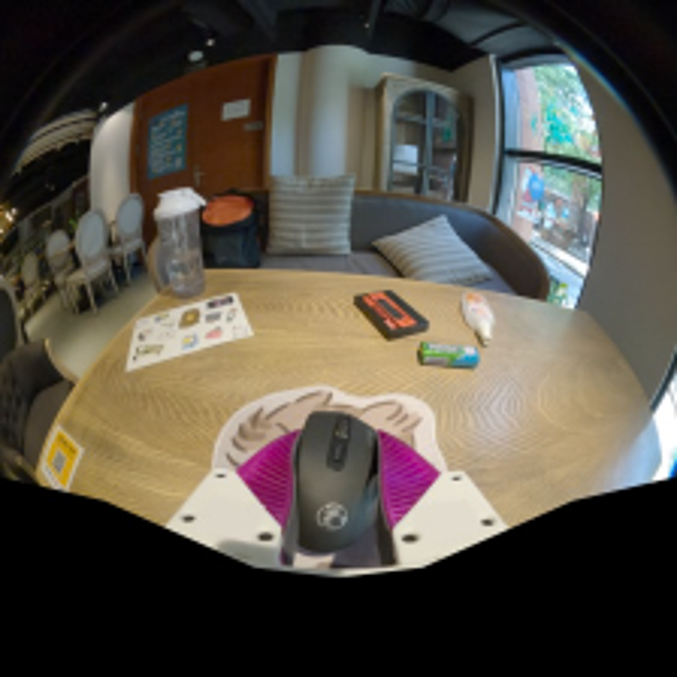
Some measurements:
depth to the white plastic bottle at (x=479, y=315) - 425 millimeters
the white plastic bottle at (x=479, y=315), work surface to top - 24 millimeters
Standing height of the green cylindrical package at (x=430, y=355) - 22 millimeters
